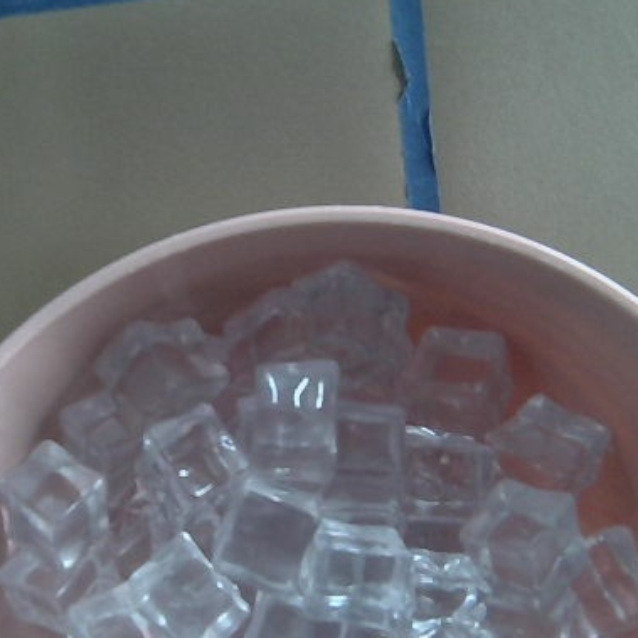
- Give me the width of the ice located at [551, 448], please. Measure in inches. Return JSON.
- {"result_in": 1.1}
